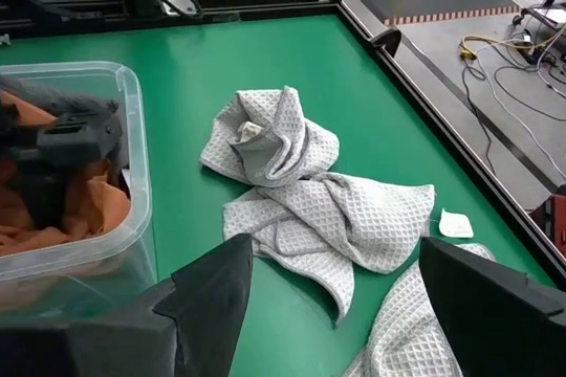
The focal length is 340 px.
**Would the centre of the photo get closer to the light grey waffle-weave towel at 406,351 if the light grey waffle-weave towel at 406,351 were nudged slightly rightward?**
No.

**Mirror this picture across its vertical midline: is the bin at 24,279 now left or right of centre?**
Right.

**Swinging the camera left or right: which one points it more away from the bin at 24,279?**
Right.

